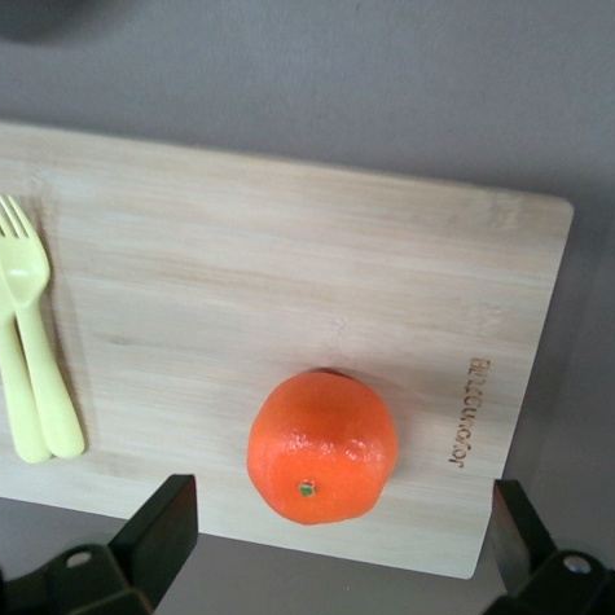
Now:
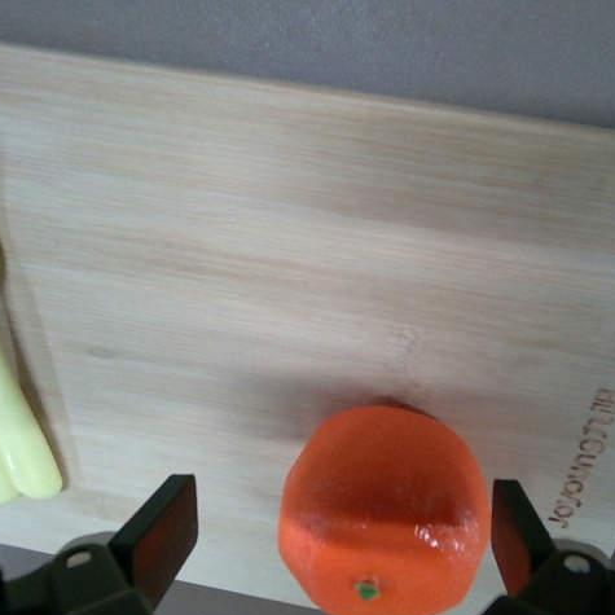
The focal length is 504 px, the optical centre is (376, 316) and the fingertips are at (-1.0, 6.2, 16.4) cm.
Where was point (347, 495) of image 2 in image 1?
[293, 425]
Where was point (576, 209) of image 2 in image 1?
[442, 234]
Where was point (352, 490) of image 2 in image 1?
[296, 422]
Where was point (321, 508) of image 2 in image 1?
[275, 435]
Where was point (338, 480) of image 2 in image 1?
[287, 417]
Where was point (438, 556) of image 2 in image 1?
[354, 465]
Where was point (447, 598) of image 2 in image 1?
[363, 497]
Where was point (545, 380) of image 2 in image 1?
[435, 352]
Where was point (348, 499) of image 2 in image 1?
[293, 428]
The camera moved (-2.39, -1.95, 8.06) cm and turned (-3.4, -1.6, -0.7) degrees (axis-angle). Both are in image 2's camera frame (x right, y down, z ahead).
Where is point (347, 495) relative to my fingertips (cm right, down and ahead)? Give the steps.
In image 1: (293, 425)
Lens distortion: small
Corrected for the turn = (293, 425) rotated by (3.4, 1.6, 0.7) degrees = (307, 393)
Parallax in y = 393 - 495 = -102 px
Pixels from centre = 393 - 316 = 77 px
Depth = (focal length × move down - pixels from centre × move ahead) / parallax = (504 × (-1.95) - 77 × 8.06) / (-102) = (-982.8 - 620.62) / (-102) = -1603.42 / (-102) = 15.7 cm
Right of the camera = (x - centre x) × depth / focal length = (347 - 376) × 15.7 / 504 = -0.9 cm
Down from the camera = (y - centre y) × depth / focal length = (495 - 316) × 15.7 / 504 = 5.6 cm
From the fingertips = (right, down, depth) - fingertips = (-0.9, 5.6, 15.7) - (-1.0, 6.2, 16.4) = (0.1, -0.6, -0.7) cm
Is that point where the fingertips would close? yes
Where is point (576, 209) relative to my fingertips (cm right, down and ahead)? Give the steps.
In image 1: (442, 234)
Lens distortion: small
Corrected for the turn = (442, 234) rotated by (3.4, 1.6, 0.7) degrees = (458, 203)
Parallax in x = 458 - 576 = -118 px
Pixels from centre = 458 - 376 = 82 px
Depth = (focal length × move right - pixels from centre × move ahead) / parallax = (504 × (-2.39) - 82 × 8.06) / (-118) = (-1204.56 - 660.92) / (-118) = -1865.48 / (-118) = 15.8 cm
Right of the camera = (x - centre x) × depth / focal length = (576 - 376) × 15.8 / 504 = 6.3 cm
Down from the camera = (y - centre y) × depth / focal length = (209 - 316) × 15.8 / 504 = -3.4 cm
From the fingertips = (right, down, depth) - fingertips = (6.3, -3.4, 15.8) - (-1.0, 6.2, 16.4) = (7.3, -9.6, -0.6) cm
Is that point where the fingertips would close? no
